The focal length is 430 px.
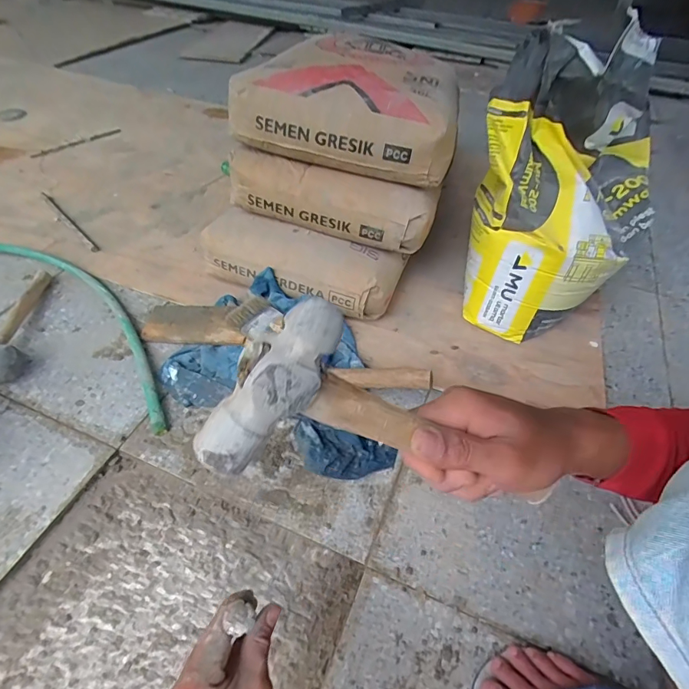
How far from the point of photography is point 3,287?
33.95 inches

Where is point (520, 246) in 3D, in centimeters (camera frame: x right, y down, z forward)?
(30.0, -16.6, 73.2)

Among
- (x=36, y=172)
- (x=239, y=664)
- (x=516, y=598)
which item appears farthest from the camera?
(x=36, y=172)

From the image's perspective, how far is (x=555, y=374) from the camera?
2.529 ft

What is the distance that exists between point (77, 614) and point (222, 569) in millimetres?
170

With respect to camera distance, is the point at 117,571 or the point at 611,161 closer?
the point at 117,571

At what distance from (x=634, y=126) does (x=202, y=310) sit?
88.7 centimetres

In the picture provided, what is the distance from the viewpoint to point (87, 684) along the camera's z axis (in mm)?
470

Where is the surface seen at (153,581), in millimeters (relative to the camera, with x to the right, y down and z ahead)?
(-240, 297, 539)

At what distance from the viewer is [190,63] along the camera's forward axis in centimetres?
193.6

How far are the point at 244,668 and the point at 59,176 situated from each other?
1268 mm

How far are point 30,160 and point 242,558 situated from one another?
1.259 meters

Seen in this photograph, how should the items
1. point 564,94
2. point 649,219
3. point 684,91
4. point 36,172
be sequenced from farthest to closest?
point 684,91
point 36,172
point 649,219
point 564,94

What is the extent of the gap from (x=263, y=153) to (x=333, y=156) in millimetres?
131

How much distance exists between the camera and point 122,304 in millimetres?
835

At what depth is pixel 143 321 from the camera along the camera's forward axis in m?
0.814

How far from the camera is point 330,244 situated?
0.795m

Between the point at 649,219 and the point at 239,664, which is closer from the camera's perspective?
the point at 239,664

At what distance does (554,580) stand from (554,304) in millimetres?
448

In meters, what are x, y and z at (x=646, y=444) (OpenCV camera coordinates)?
(0.226, 0.075, 0.322)

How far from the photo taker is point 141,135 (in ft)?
4.417

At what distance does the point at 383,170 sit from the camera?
2.329 ft
